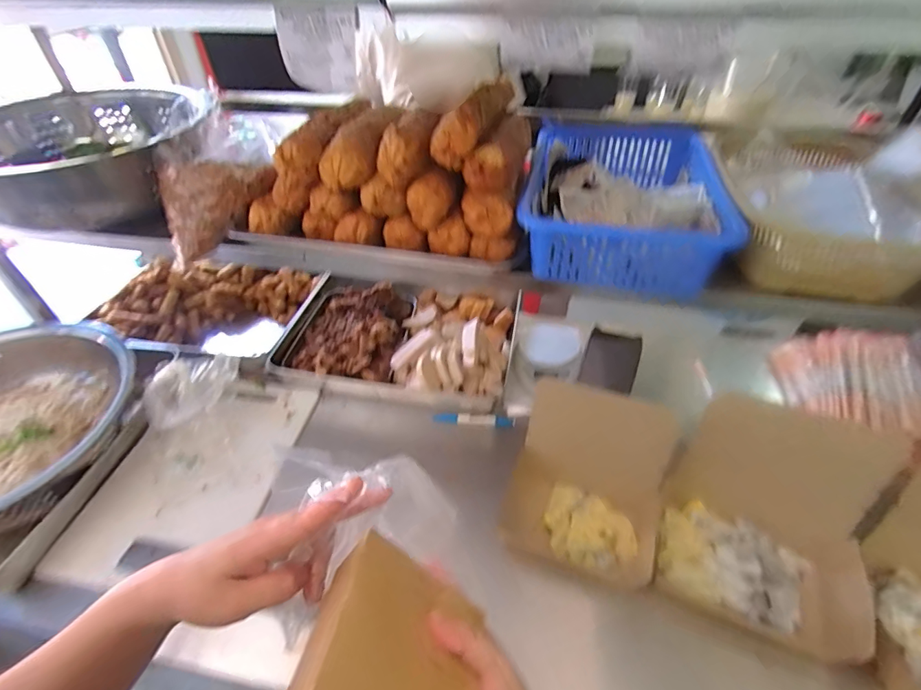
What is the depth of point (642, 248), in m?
0.567
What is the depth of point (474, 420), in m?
0.757
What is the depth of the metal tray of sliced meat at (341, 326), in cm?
85.3
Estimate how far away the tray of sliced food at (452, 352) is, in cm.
83.5
